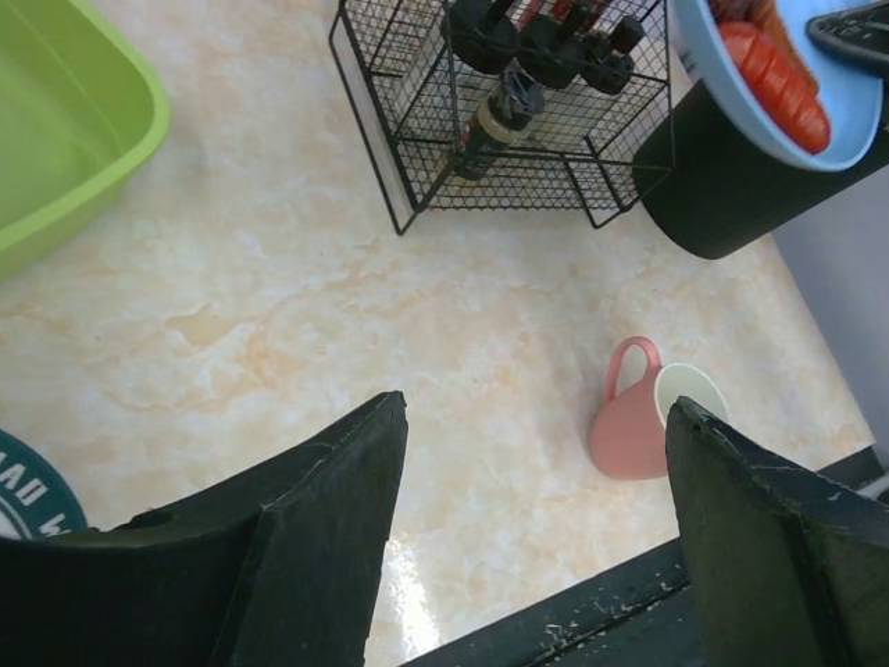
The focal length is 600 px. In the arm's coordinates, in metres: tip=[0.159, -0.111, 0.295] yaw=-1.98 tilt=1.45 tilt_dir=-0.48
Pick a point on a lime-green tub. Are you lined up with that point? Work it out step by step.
Lime-green tub: at (47, 93)
Where the gripper would land, going straight down: (281, 581)
Offset right in the image ~ -0.217 m
Offset up in the image ~ 0.280 m
Image right, in the arm's axes = (cos(yaw), sin(yaw)) = (cos(-1.98), sin(-1.98)) = (-0.398, -0.917)
Image up, in the arm's axes = (-sin(yaw), cos(yaw)) = (0.917, -0.398)
Move = offset right * image right + offset up * image up = -0.217 * (-0.398, -0.917) + 0.280 * (0.917, -0.398) = (0.343, 0.088) m
Goal = tip + move = (0.159, -0.111) + (0.343, 0.088) = (0.502, -0.023) m
Length of the move = sqrt(0.343**2 + 0.088**2) = 0.354 m
Lined up (within 0.02 m)? 0.354 >= 0.02, so no
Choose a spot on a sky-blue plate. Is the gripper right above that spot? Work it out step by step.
Sky-blue plate: at (850, 89)
Where the gripper would land, going straight down: (281, 581)
Offset right in the image ~ 0.216 m
Offset up in the image ~ 0.259 m
Image right, in the arm's axes = (cos(yaw), sin(yaw)) = (cos(-1.98), sin(-1.98)) = (-0.398, -0.917)
Image up, in the arm's axes = (-sin(yaw), cos(yaw)) = (0.917, -0.398)
Move = offset right * image right + offset up * image up = 0.216 * (-0.398, -0.917) + 0.259 * (0.917, -0.398) = (0.152, -0.301) m
Goal = tip + move = (0.159, -0.111) + (0.152, -0.301) = (0.311, -0.412) m
Length of the move = sqrt(0.152**2 + (-0.301)**2) = 0.337 m
Lined up (within 0.02 m)? 0.337 >= 0.02, so no
